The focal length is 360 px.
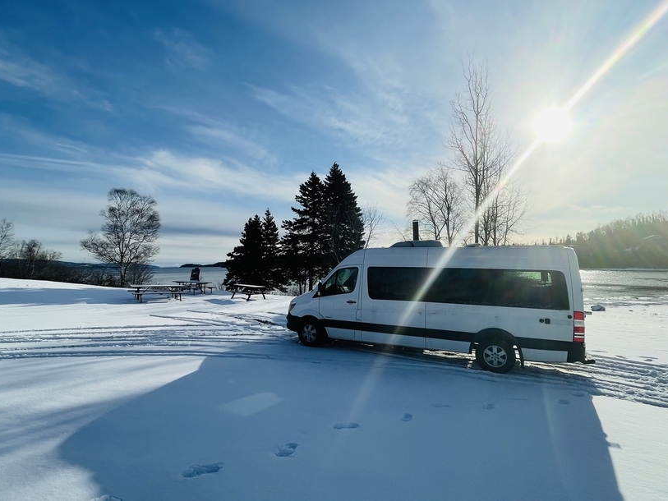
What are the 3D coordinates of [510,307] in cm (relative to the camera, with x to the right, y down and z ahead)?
(336, 108, 678)

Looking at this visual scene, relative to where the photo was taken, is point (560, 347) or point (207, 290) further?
point (207, 290)

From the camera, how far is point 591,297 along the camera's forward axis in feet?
124

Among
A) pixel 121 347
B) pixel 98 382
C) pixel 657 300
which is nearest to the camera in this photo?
pixel 98 382

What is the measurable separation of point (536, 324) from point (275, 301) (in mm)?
14673

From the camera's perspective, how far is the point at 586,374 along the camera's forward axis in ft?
21.9

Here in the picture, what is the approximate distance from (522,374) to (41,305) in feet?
61.0

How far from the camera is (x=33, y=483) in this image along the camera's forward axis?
3.08m

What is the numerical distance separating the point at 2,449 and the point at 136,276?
167 ft

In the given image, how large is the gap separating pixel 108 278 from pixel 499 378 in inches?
2383

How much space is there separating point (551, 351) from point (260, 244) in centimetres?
3499

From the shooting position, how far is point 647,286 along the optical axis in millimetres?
52131

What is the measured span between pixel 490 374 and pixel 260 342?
542 cm

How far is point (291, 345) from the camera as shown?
8.96 m

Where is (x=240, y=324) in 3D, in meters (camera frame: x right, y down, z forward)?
(-2.96, 2.35, 11.70)

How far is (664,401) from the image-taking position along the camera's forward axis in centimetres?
522

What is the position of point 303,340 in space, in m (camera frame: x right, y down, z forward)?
(-0.74, 2.22, 9.04)

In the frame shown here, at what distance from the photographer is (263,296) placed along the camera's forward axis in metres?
21.0

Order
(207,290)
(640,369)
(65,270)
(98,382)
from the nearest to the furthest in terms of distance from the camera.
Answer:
(98,382) < (640,369) < (207,290) < (65,270)

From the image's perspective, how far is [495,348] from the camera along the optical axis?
6.84m

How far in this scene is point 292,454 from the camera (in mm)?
3586

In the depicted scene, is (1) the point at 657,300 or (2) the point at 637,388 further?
(1) the point at 657,300

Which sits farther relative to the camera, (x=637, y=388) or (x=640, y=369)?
(x=640, y=369)
